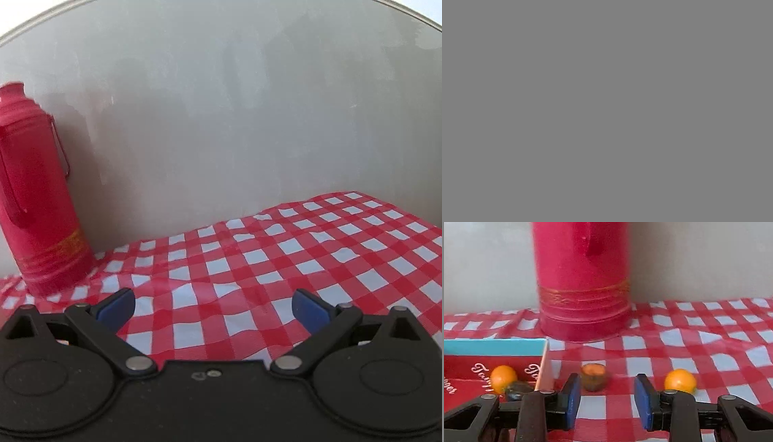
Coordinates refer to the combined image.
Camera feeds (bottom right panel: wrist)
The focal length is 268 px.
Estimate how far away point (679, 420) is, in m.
0.08
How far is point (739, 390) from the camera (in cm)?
27.0
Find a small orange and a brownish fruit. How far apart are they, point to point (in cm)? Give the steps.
Small orange: pixel (680, 381), depth ≈ 26.0 cm
Brownish fruit: pixel (595, 376), depth ≈ 27.8 cm
Offset in the image plane ≈ 8.8 cm
Depth offset = 27.8 - 26.0 = 1.8 cm
Total distance = √(offset in the image plane² + depth offset²) = √(8.8² + 1.8²) = 9.0 cm
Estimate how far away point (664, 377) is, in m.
0.30
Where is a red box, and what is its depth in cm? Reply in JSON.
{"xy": [483, 347], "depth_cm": 27.8}
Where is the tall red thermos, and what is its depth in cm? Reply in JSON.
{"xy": [583, 229], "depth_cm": 31.5}
